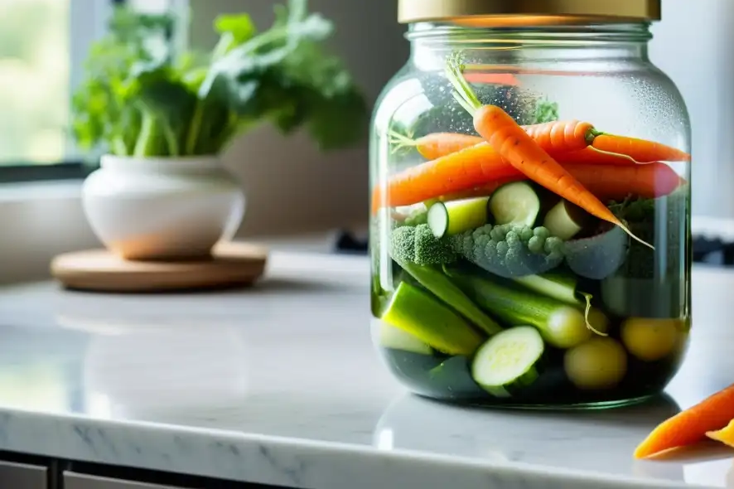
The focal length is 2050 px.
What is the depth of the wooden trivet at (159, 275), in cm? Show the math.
Edges: (52, 275), (266, 262)
Actual size: about 13.5 cm
Size in pixels = sqrt((266 - 52)^2 + (275 - 262)^2) = 214 px
Depth = focal length * actual size / size in pixels = 2050 * 13.5 / 214 = 129.3 cm
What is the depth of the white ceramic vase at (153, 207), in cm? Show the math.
Edges: (81, 203), (246, 206)
Actual size: about 10.4 cm
Size in pixels = sqrt((246 - 81)^2 + (206 - 203)^2) = 165 px
Depth = focal length * actual size / size in pixels = 2050 * 10.4 / 165 = 129.2 cm
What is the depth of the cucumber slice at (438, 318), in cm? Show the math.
Edges: (390, 300), (479, 347)
Actual size: about 4.4 cm
Size in pixels = sqrt((479 - 390)^2 + (347 - 300)^2) = 101 px
Depth = focal length * actual size / size in pixels = 2050 * 4.4 / 101 = 89.3 cm
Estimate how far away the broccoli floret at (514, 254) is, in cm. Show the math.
Edges: (453, 248), (563, 254)
Actual size: about 4.7 cm
Size in pixels = sqrt((563 - 453)^2 + (254 - 248)^2) = 110 px
Depth = focal length * actual size / size in pixels = 2050 * 4.7 / 110 = 87.6 cm
